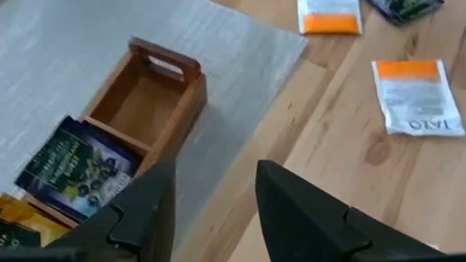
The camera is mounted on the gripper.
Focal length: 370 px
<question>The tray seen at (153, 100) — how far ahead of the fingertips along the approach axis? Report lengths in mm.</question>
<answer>247 mm.</answer>
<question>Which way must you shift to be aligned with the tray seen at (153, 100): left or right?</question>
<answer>Left.</answer>
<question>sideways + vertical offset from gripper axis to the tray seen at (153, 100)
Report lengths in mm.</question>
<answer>47 mm to the left, 55 mm down.</answer>
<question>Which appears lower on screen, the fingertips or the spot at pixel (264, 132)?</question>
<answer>The fingertips.</answer>
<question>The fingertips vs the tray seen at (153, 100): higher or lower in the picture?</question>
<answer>Lower.</answer>
